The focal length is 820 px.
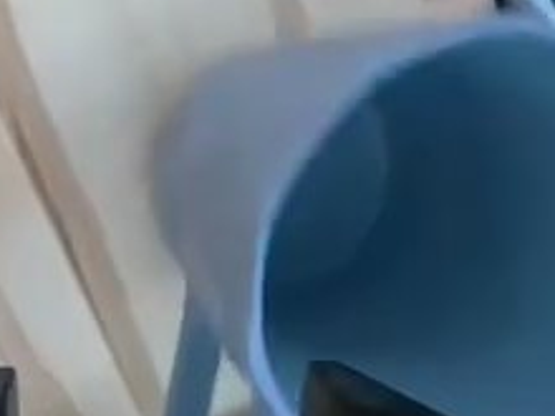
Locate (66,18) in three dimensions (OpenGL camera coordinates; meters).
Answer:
(-0.055, 0.050, -0.211)

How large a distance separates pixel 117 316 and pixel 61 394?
0.096ft

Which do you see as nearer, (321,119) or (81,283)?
(321,119)

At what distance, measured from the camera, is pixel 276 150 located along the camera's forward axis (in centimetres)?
13.8

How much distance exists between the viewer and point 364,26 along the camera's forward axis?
0.802 ft

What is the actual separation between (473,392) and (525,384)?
0.011 m

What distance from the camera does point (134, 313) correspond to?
0.238m

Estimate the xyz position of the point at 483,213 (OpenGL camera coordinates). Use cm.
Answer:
(4.7, -0.2, -21.1)

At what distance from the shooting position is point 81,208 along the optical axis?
0.735ft

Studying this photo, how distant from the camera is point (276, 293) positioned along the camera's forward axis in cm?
24.4

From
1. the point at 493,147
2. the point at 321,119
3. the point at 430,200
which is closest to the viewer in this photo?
the point at 321,119

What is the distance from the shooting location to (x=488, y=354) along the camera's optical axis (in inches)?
7.58

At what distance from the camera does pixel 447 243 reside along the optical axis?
22.1 cm

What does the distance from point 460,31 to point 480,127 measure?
0.067 metres

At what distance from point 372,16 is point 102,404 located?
13.7 centimetres

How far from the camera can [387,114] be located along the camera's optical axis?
24.0cm

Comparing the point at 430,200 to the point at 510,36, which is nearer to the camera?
the point at 510,36

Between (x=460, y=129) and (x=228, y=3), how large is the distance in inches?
2.70

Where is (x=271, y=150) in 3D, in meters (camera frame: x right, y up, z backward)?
(-0.002, 0.010, -0.140)

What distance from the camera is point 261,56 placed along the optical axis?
215 mm

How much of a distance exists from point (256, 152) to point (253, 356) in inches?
1.41

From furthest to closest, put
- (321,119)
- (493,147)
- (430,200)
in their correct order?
(430,200) → (493,147) → (321,119)

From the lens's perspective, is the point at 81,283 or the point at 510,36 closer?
the point at 510,36
